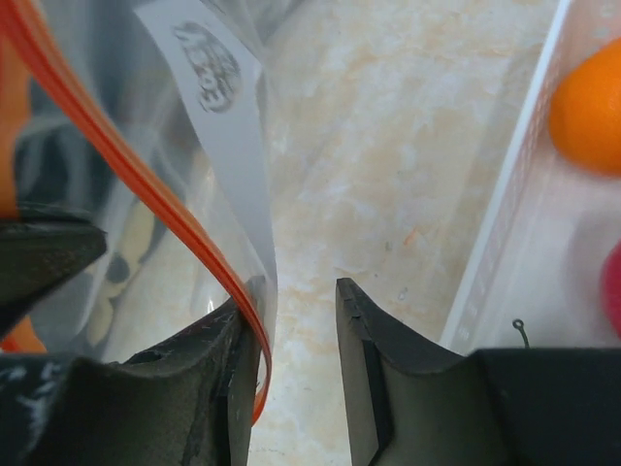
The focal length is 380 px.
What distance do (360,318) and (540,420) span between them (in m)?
0.072

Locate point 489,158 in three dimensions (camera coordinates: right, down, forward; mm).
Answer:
(134, -58, 283)

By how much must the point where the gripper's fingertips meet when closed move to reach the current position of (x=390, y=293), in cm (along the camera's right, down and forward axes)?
(6.4, 2.3, 13.7)

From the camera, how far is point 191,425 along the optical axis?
0.194ft

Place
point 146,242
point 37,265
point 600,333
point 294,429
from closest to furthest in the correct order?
point 37,265 < point 600,333 < point 294,429 < point 146,242

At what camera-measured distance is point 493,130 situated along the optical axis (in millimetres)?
287

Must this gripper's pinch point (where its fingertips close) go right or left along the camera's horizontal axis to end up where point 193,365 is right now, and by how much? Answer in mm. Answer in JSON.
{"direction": "left", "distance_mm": 17}

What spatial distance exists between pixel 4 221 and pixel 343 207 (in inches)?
9.76

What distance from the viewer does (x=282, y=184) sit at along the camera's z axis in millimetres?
355

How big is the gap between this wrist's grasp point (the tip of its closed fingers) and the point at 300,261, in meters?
0.176

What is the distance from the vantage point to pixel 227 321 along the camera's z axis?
0.323ft

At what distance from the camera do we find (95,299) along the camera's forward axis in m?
0.374

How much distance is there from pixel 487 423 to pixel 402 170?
28.8 cm

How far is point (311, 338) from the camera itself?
30.1cm

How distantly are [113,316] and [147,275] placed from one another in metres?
0.057

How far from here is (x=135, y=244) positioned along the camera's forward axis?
38.7cm

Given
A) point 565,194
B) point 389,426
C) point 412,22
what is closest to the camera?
point 389,426

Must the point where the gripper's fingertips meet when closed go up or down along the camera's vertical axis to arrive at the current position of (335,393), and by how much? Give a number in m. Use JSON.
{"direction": "down", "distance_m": 0.097}

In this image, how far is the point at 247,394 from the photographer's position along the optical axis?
0.110 metres

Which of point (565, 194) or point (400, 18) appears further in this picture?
point (400, 18)

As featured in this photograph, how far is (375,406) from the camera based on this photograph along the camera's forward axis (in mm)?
73

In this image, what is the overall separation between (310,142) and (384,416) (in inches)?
12.26

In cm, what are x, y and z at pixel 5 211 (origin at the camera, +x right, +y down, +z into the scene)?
(-8.4, -0.7, 10.3)

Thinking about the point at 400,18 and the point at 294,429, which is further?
the point at 400,18

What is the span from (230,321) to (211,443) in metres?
0.033

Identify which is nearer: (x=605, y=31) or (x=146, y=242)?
(x=605, y=31)

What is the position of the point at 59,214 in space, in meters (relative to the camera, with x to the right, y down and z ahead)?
(-0.080, -0.007, 0.120)
